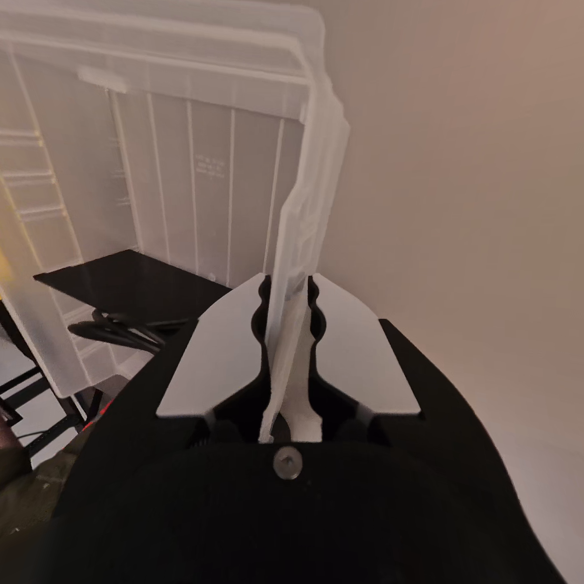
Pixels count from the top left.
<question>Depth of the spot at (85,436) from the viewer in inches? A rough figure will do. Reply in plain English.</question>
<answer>The scene depth at the spot at (85,436) is 20 inches.</answer>
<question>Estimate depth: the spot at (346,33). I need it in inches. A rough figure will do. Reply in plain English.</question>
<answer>Along the camera's viewing axis, the spot at (346,33) is 5 inches out.</answer>
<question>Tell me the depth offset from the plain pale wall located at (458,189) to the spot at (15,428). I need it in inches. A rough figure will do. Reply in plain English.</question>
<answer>The spot at (15,428) sits deeper in the scene than the plain pale wall located at (458,189), by 60 inches.</answer>
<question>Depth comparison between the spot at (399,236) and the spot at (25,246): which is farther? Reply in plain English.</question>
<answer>When the spot at (399,236) and the spot at (25,246) are compared by camera distance, the farther is the spot at (25,246).</answer>
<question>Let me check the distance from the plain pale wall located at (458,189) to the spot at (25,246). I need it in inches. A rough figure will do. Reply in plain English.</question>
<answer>In the real scene, the plain pale wall located at (458,189) and the spot at (25,246) are separated by 11 inches, point to point.</answer>
